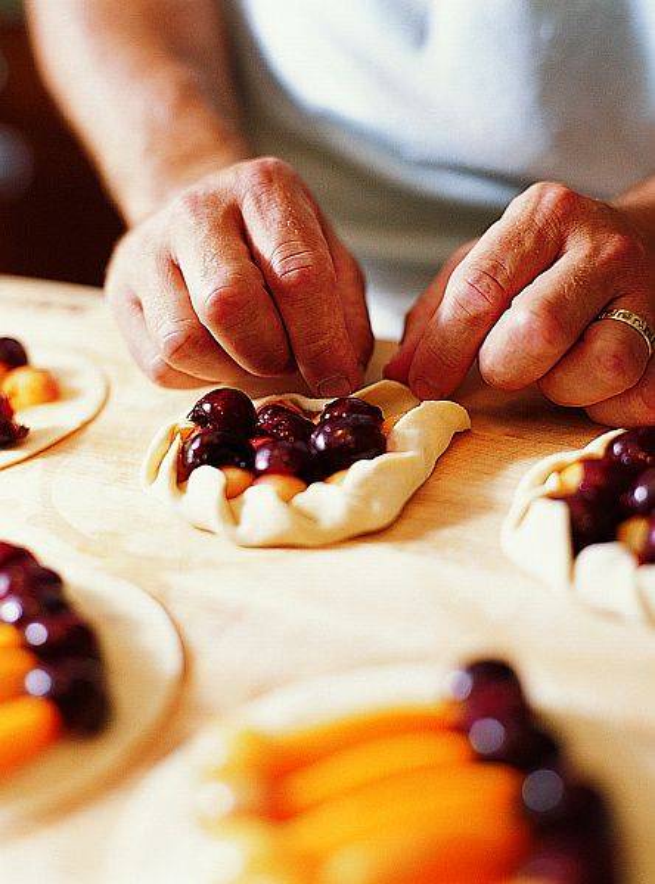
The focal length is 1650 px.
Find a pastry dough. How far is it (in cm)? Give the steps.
Position in the image: (322, 498)
Edge pixels: (174, 507), (469, 425)
Apparent size = √((469 - 174)² + (507 - 425)²) = 306 px
Real size ≈ 10.0 cm
Distance = focal length · real size / apparent size = 1650 · 10.0 / 306 = 53.9 cm
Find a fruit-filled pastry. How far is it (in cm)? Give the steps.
Position in the image: (300, 461)
Edge pixels: (143, 482), (468, 426)
Apparent size = √((468 - 143)² + (482 - 426)²) = 330 px
Real size ≈ 11.1 cm
Distance = focal length · real size / apparent size = 1650 · 11.1 / 330 = 55.5 cm
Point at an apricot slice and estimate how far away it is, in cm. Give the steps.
Position in the image: (410, 809)
Edge pixels: (283, 833), (520, 786)
Apparent size = √((520 - 283)² + (833 - 786)²) = 242 px
Real size ≈ 5.9 cm
Distance = focal length · real size / apparent size = 1650 · 5.9 / 242 = 40.2 cm
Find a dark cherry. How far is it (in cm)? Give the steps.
Position in the image: (514, 743)
Edge pixels: (469, 731), (558, 755)
Apparent size = √((558 - 469)² + (755 - 731)²) = 92 px
Real size ≈ 2.3 cm
Distance = focal length · real size / apparent size = 1650 · 2.3 / 92 = 41.2 cm
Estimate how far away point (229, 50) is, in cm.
78.3
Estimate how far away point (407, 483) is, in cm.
55.2
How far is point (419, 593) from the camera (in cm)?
50.7
